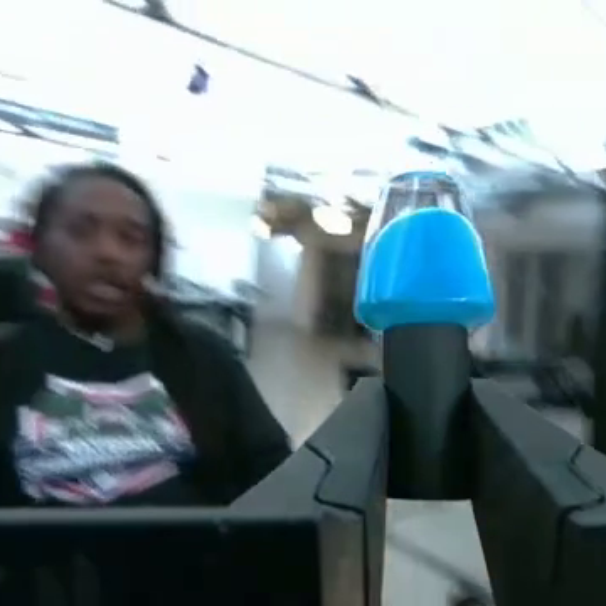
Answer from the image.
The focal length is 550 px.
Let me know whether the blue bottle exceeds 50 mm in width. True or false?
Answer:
False
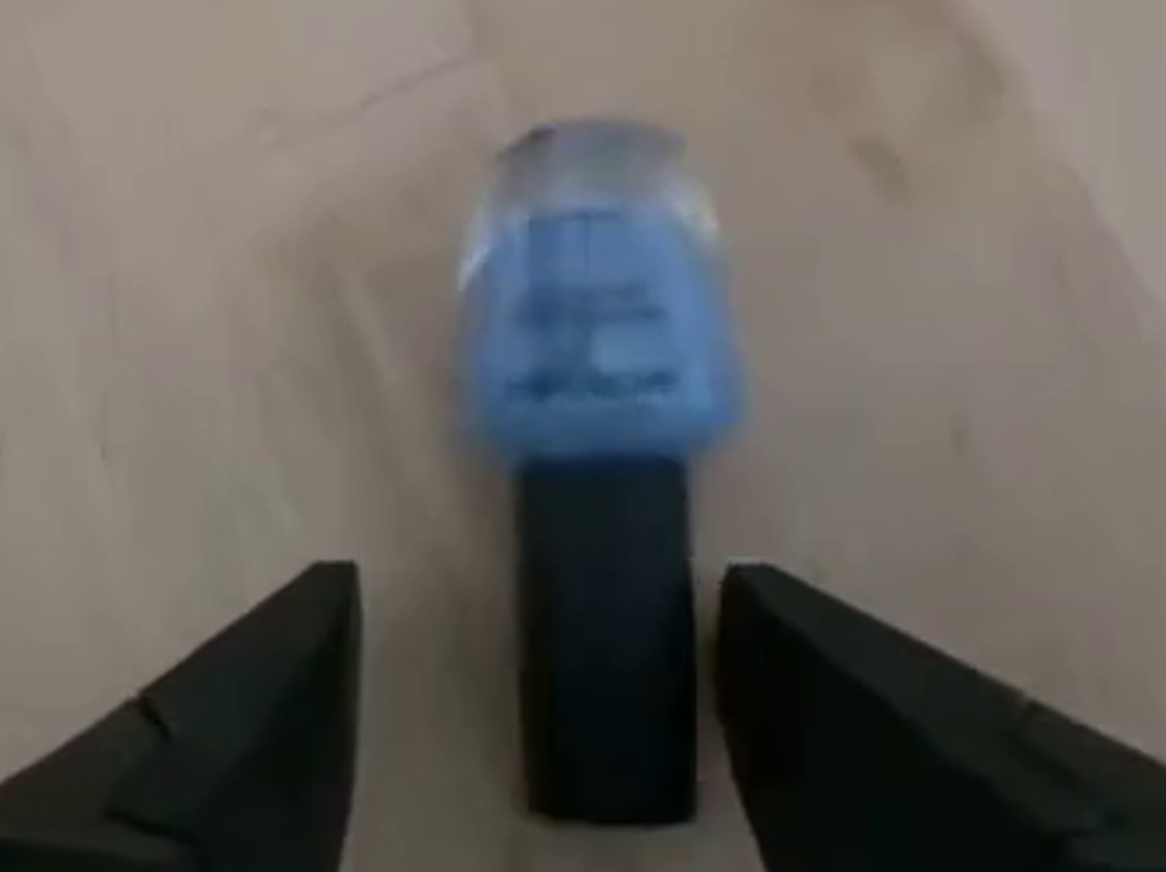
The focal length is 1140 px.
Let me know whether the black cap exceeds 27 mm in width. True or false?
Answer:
False
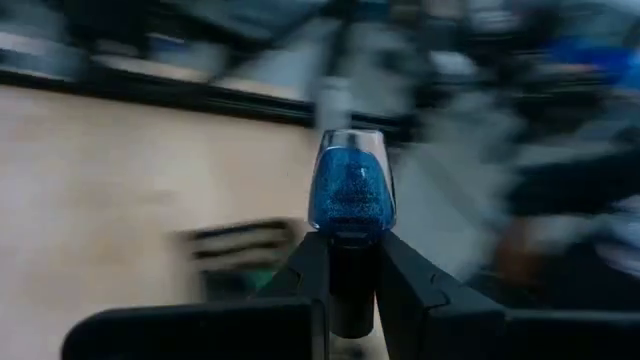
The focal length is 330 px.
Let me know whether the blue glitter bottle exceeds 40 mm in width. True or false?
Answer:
False
